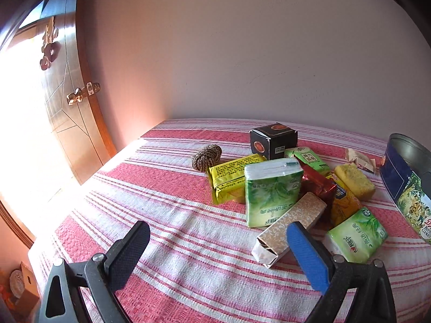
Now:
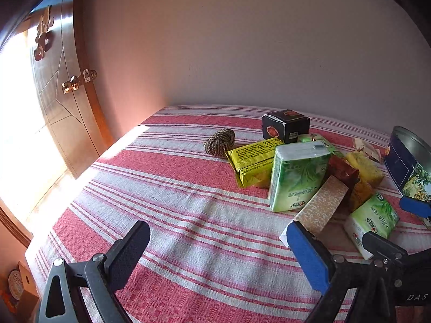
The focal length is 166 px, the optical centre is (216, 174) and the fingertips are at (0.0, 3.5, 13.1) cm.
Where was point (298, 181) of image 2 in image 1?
[268, 198]
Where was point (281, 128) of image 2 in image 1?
[266, 143]
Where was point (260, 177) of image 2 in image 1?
[235, 194]
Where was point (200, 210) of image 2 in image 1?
[181, 223]
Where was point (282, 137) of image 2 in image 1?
[267, 152]
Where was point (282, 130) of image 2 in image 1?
[267, 145]
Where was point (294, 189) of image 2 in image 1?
[266, 206]
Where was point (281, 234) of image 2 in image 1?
[252, 249]
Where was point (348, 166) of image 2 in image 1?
[330, 181]
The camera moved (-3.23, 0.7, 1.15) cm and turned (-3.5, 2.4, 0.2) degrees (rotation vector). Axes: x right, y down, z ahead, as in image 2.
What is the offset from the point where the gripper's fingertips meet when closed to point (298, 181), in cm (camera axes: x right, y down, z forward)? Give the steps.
Match in image 1: (268, 198)
Lens distortion: too large to triangulate
Depth by eye ≈ 13.6 cm
Right of the camera ≈ 7.3 cm
Down from the camera ≈ 0.6 cm
Offset = (right, down, depth) - fingertips = (7.3, 0.6, 13.6) - (0.0, 3.5, 13.1) = (7.3, -2.9, 0.5) cm
If I closed now, would that point be between the fingertips? no
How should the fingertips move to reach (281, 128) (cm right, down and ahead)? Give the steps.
Match in image 1: (266, 143)
Lens distortion: too large to triangulate
Depth by eye ≈ 22.8 cm
Right of the camera ≈ 9.7 cm
Down from the camera ≈ -6.8 cm
Offset = (right, down, depth) - fingertips = (9.7, -6.8, 22.8) - (0.0, 3.5, 13.1) = (9.7, -10.3, 9.7) cm
If I closed now, would that point be between the fingertips? no
